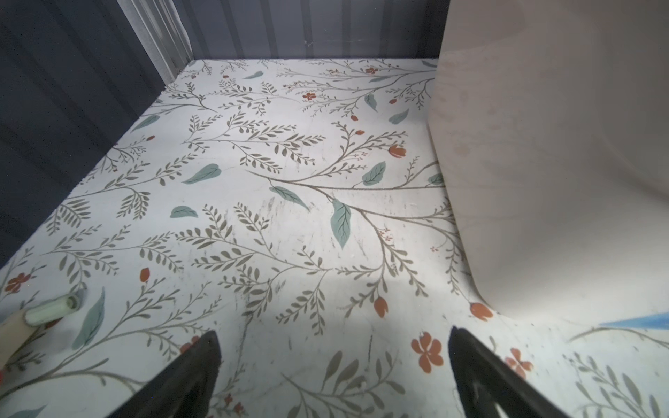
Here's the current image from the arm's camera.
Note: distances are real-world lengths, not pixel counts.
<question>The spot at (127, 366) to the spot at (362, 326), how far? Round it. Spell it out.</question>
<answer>thirteen centimetres</answer>
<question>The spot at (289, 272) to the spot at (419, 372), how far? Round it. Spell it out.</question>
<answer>nine centimetres</answer>
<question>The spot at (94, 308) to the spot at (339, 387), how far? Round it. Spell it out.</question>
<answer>sixteen centimetres</answer>
